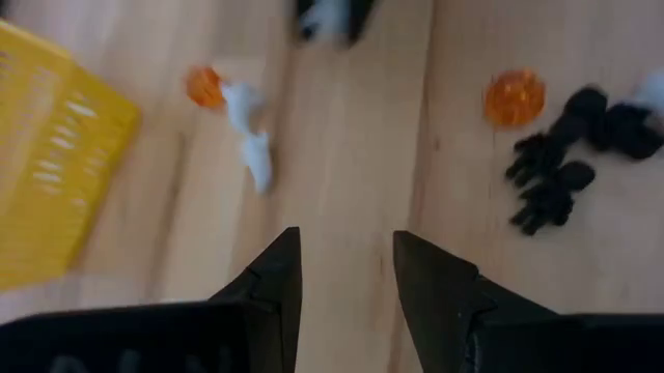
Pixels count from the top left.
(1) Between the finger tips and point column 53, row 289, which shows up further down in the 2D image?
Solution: point column 53, row 289
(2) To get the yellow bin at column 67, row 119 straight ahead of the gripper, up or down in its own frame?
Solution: up
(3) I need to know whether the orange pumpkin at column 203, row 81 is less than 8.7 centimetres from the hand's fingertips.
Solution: no
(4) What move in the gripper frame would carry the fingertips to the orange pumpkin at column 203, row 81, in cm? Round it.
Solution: 9 centimetres to the left; 5 centimetres up; 11 centimetres forward
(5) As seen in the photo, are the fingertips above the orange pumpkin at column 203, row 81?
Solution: no
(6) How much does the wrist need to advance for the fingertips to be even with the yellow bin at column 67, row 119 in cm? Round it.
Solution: 9 centimetres
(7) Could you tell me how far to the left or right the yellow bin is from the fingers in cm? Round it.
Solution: 16 centimetres to the left
